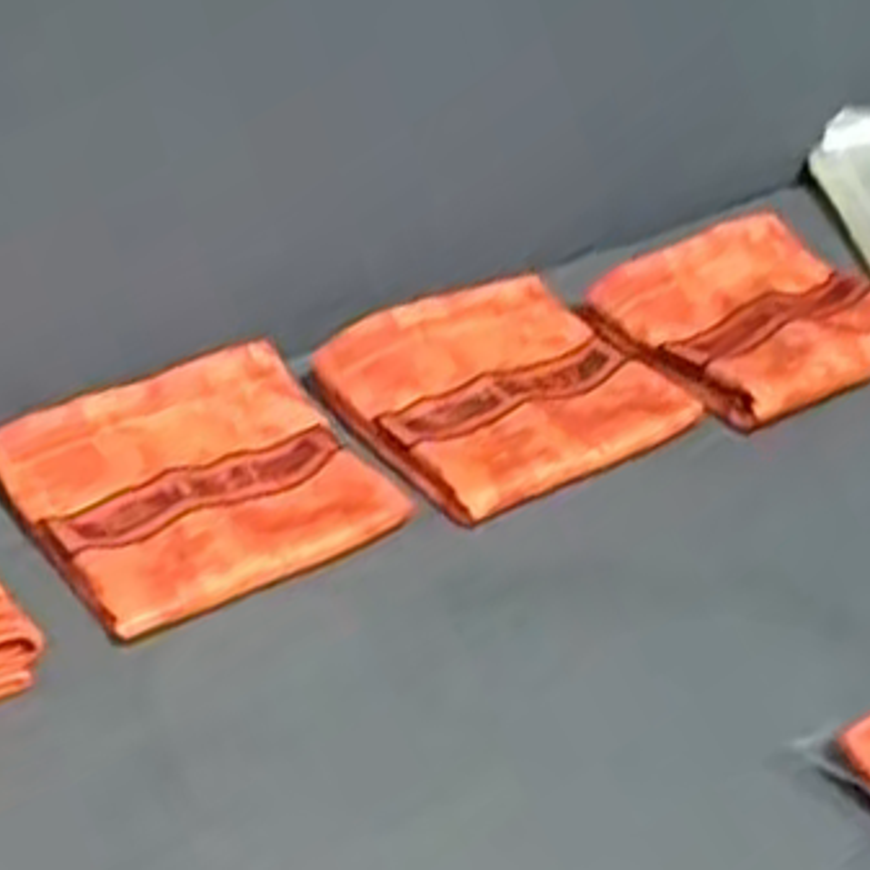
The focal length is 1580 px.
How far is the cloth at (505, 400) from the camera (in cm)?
65.8
